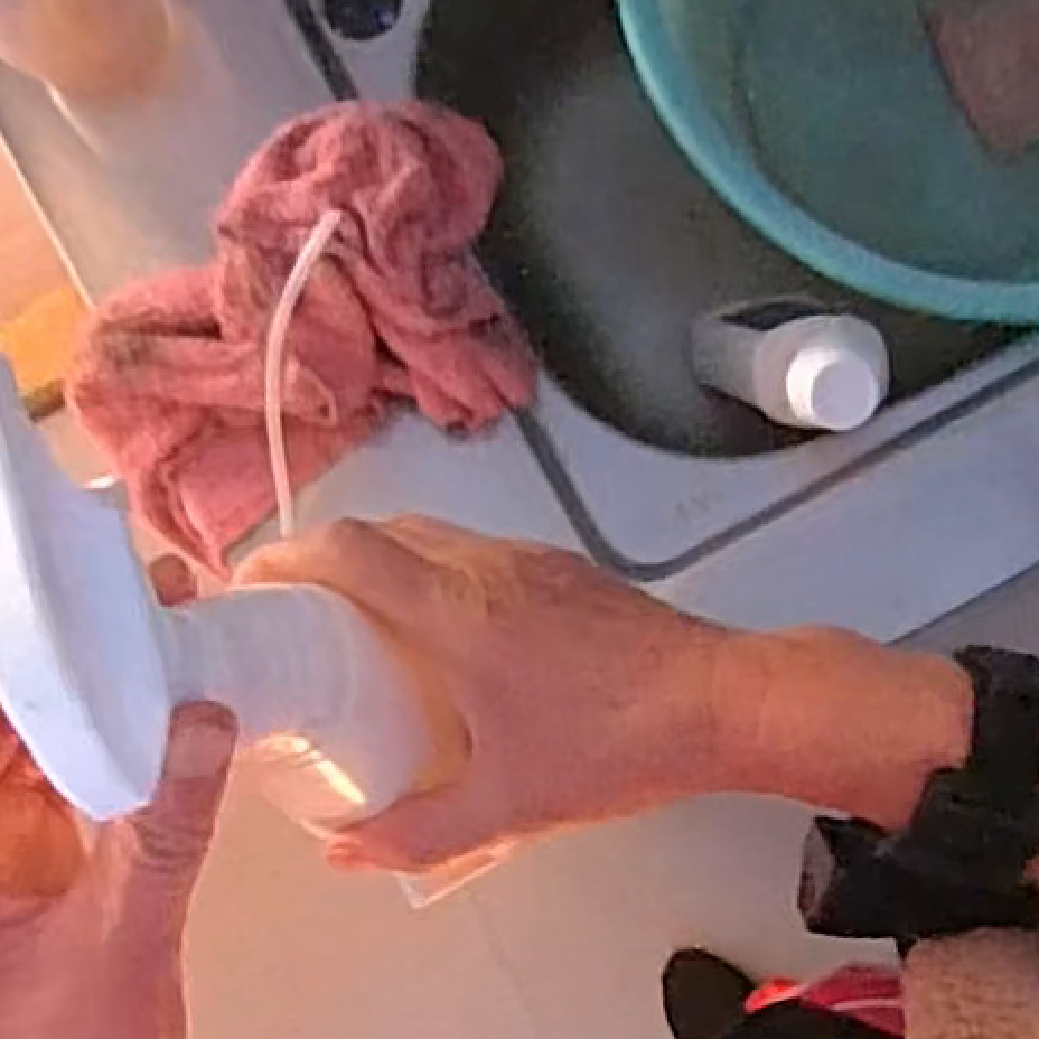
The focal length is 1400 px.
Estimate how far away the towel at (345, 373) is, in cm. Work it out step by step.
Edge pixels: (72, 406), (503, 167)
Real size ≈ 21.6 cm
Size in pixels = √((503 - 72)² + (406 - 167)²) = 493 px
Distance from the camera = focal length · real size / size in pixels = 1400 · 21.6 / 493 = 61.3 cm
